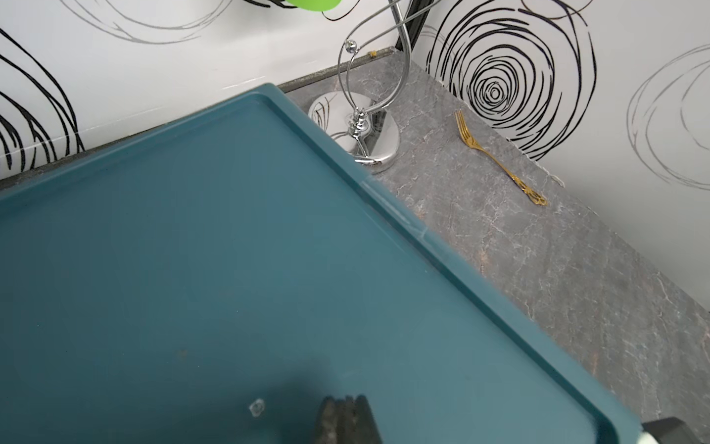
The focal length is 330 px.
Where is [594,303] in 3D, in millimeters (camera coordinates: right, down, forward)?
(332, 106, 473)

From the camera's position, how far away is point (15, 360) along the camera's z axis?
89 mm

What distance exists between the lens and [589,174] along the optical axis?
0.616m

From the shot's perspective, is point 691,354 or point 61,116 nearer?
point 61,116

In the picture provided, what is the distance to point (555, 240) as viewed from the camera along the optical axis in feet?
1.696

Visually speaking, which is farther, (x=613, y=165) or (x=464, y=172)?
(x=613, y=165)

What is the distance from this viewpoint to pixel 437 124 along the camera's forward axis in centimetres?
58.3

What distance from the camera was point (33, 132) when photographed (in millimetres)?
336

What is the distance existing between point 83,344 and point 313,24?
1.755 feet

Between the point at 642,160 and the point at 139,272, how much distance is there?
70.7 centimetres

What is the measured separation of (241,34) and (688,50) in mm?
608

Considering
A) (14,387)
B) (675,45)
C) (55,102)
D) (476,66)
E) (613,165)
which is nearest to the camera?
(14,387)

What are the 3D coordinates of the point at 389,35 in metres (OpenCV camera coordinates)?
(0.070, -0.363, 0.695)

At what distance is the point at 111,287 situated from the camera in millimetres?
105

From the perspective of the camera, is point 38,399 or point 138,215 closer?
point 38,399

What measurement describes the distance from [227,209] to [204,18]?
0.372 metres

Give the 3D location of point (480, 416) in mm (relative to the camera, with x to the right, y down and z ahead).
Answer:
(40, 59, 109)

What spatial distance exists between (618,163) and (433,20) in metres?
0.423

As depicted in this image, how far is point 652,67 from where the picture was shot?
19.69 inches

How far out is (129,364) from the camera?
0.095m

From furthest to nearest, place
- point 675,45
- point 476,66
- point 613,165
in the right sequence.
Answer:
point 476,66, point 613,165, point 675,45

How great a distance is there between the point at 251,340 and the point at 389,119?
1.530 feet

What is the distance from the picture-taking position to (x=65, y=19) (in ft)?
0.983
